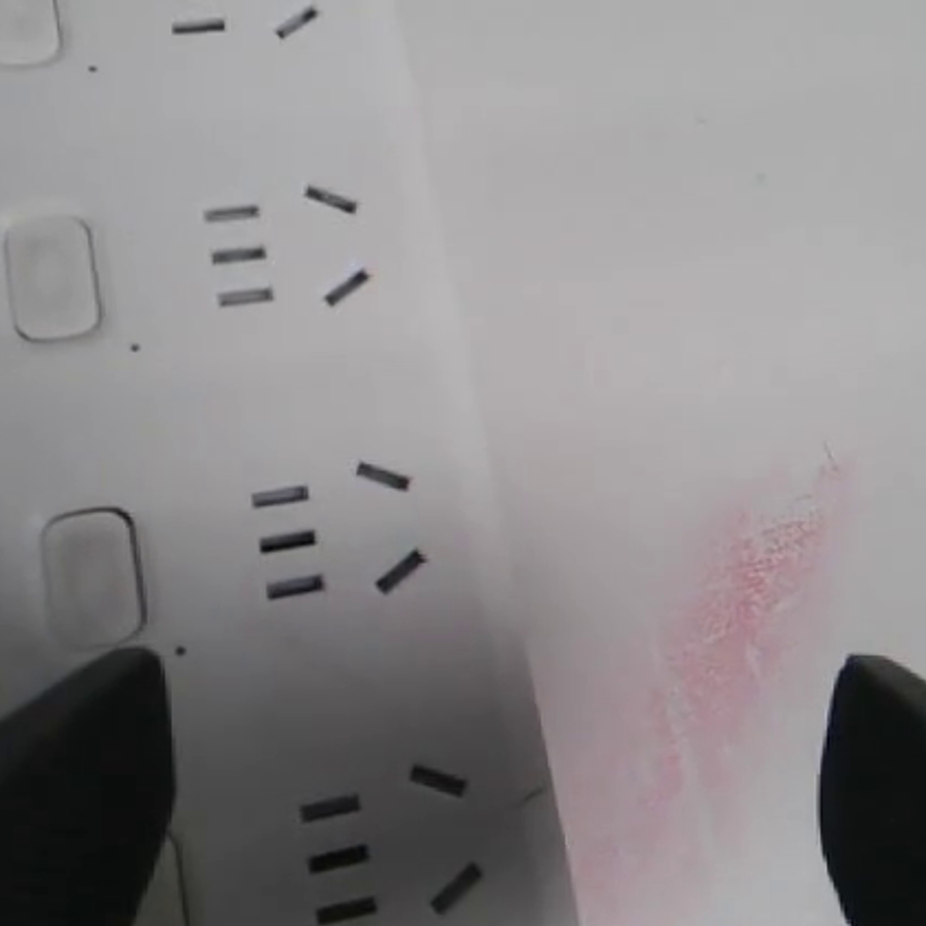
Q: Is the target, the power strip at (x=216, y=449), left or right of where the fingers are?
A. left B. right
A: A. left
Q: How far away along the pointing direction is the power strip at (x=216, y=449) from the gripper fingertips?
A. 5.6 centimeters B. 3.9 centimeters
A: B. 3.9 centimeters
